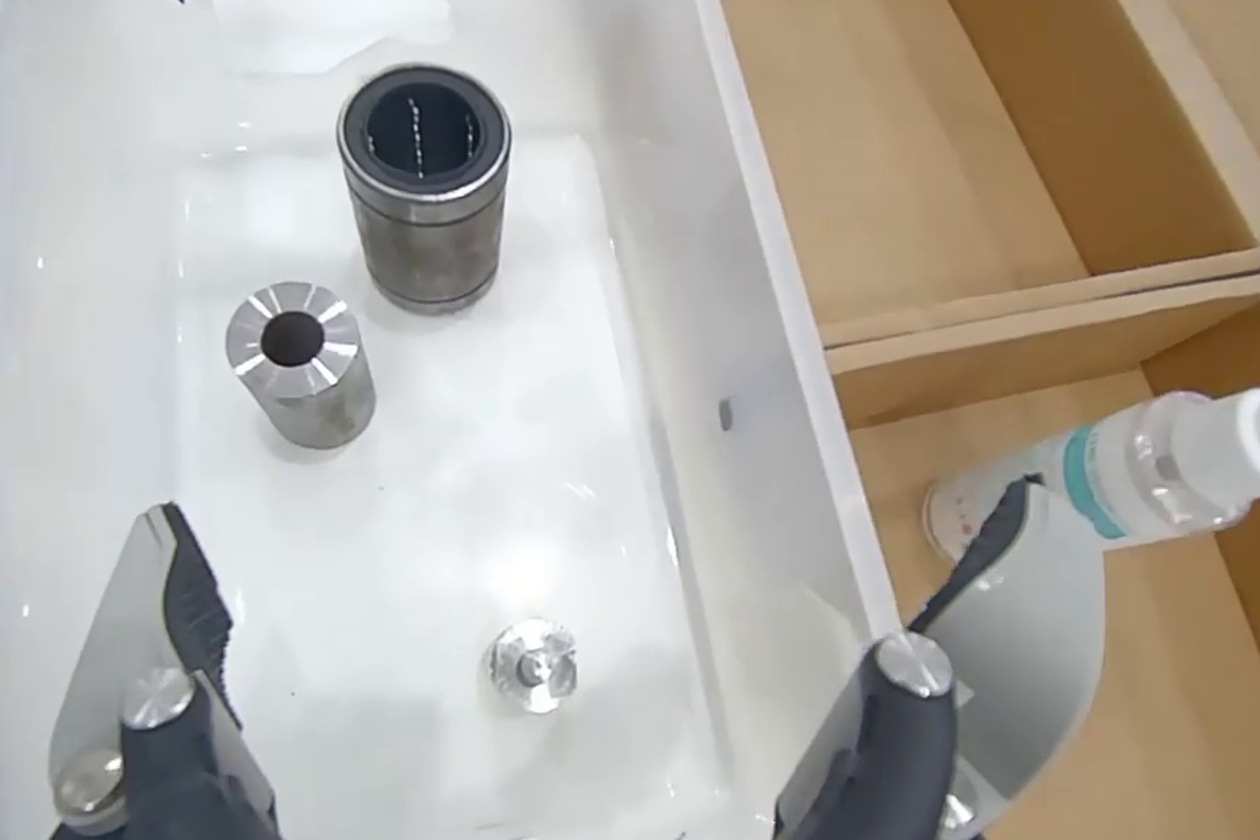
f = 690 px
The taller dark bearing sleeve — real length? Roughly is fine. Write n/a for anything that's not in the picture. 3 inches
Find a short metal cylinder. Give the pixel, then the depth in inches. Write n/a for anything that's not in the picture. [299, 362], 8 inches
